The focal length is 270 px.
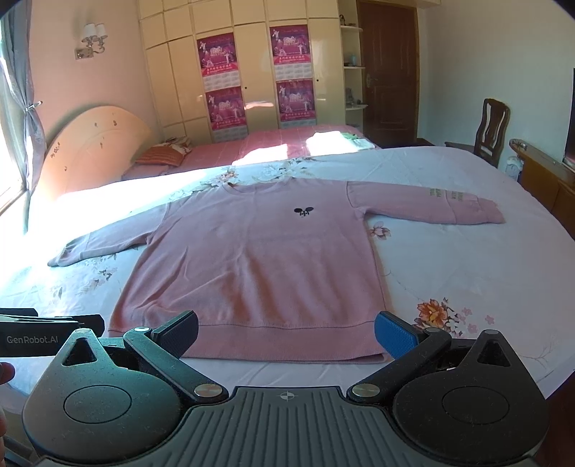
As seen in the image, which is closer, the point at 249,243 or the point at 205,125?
the point at 249,243

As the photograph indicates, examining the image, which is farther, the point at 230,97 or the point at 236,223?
the point at 230,97

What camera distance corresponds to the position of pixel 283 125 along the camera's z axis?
2.709 meters

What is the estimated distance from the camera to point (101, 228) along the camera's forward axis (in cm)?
68.5

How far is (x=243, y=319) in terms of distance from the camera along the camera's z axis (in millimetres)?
390

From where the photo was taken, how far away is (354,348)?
1.101 ft

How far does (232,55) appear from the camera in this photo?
2192 mm

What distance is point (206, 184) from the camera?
0.813m

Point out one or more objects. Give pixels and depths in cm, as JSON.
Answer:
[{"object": "sweater", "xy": [251, 258], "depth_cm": 50.5}]

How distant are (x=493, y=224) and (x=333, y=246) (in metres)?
0.411

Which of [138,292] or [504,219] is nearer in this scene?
[138,292]

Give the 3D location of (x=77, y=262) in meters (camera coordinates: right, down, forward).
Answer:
(-0.572, 0.037, 0.564)

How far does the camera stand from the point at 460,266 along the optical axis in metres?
0.431

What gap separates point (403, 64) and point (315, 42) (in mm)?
1360

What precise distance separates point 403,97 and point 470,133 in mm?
1119

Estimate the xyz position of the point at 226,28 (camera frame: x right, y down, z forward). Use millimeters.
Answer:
(-621, -2217, 1983)

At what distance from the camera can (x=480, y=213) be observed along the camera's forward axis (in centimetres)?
54.2

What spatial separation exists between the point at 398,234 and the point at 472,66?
2853 mm
